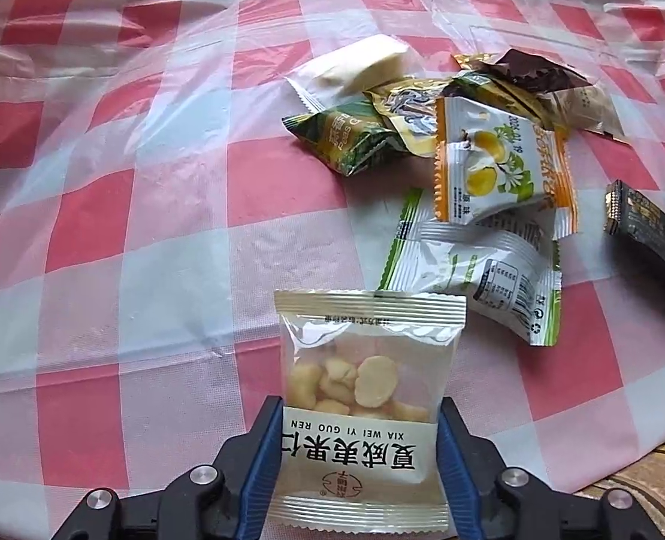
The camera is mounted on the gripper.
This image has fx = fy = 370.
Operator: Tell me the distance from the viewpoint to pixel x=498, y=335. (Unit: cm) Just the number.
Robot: 14.1
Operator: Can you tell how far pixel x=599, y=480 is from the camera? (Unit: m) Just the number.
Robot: 0.110
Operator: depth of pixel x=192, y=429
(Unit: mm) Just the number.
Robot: 128
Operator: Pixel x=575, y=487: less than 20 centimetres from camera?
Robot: Yes.
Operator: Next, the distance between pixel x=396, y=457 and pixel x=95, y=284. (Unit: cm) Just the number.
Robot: 15.7
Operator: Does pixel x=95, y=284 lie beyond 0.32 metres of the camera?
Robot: No.
